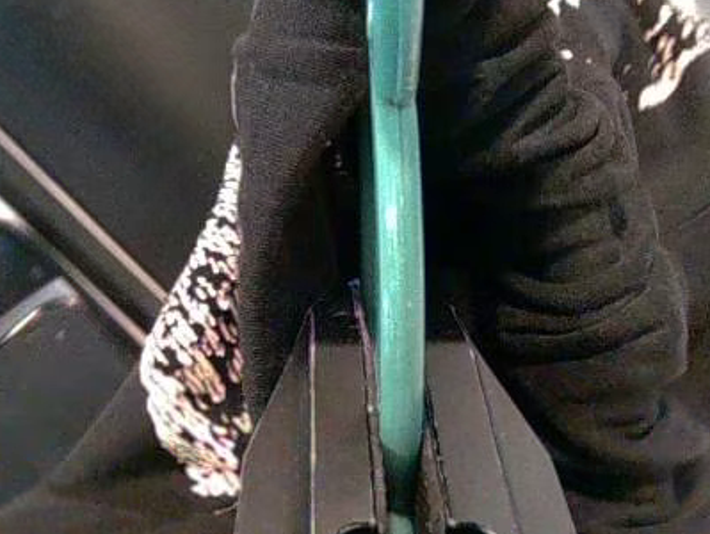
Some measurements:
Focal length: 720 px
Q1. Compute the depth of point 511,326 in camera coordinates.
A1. The camera is 116 mm from point 511,326.

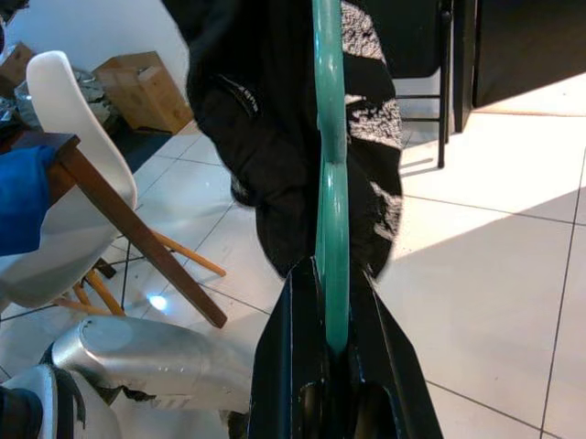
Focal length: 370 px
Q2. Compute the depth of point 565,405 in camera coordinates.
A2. The camera is 686 mm from point 565,405.

